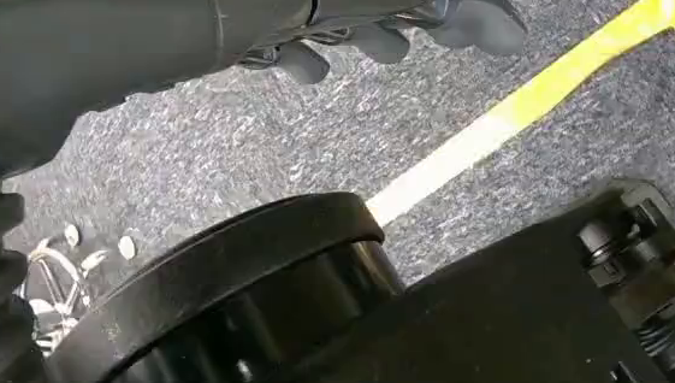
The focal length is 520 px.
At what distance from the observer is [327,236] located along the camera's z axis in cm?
15.2

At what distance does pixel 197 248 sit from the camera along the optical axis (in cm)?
13.9

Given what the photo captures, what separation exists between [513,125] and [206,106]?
0.543 metres

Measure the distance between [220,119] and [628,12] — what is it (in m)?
0.643

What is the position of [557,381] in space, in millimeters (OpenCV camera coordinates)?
(65, 56, 149)

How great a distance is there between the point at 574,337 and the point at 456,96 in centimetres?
53.5

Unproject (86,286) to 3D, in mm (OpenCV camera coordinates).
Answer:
(-538, 202, 1156)

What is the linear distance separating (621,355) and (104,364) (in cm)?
15.5

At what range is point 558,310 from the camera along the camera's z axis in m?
0.163

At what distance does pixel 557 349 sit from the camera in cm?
15.5

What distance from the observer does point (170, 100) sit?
0.975 metres

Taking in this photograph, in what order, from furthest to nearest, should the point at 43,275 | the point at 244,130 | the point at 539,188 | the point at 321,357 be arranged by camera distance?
the point at 43,275
the point at 244,130
the point at 539,188
the point at 321,357

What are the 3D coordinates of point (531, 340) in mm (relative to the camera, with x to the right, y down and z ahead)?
(58, 45, 153)

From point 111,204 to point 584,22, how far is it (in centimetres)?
93.6

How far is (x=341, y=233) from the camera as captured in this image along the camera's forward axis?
0.156 metres

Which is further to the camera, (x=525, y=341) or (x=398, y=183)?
(x=398, y=183)

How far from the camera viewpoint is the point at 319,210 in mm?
156

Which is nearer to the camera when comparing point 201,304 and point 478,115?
point 201,304

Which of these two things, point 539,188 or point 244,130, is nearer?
point 539,188

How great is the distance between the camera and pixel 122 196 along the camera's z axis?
107.1cm

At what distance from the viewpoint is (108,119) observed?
3.535 feet

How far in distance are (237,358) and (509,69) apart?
0.575 m

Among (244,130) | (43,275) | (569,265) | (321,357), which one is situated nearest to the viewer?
(321,357)
